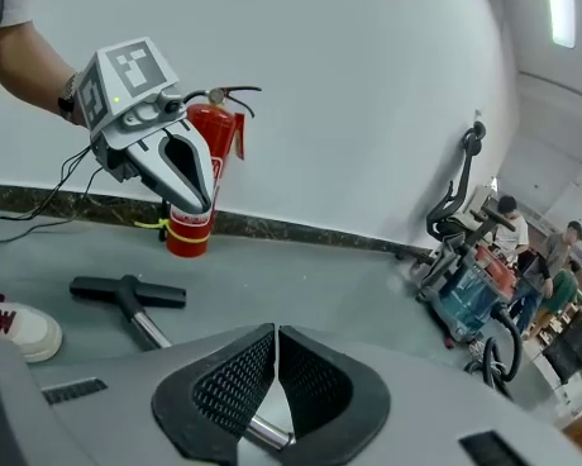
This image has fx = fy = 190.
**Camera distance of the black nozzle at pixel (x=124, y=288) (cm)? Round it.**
30

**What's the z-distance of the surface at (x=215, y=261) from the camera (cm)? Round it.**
58

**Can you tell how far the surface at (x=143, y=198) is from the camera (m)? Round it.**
0.50

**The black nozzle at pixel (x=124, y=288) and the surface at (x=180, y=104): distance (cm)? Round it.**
37

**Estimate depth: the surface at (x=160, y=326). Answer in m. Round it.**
0.33

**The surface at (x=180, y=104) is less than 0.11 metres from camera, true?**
No.

